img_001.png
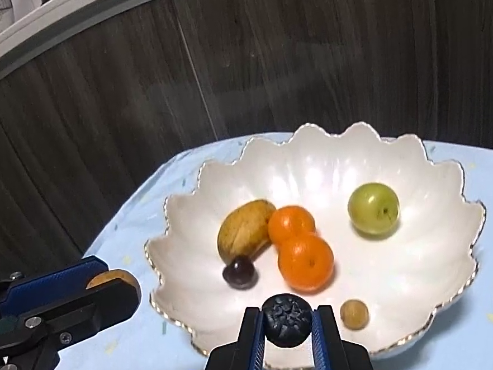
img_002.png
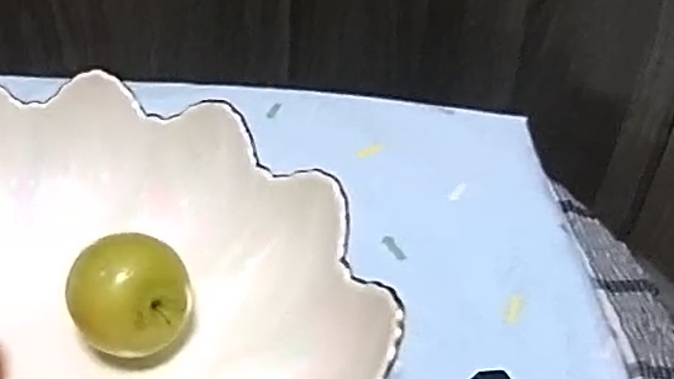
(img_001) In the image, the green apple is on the right.
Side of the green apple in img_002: left.
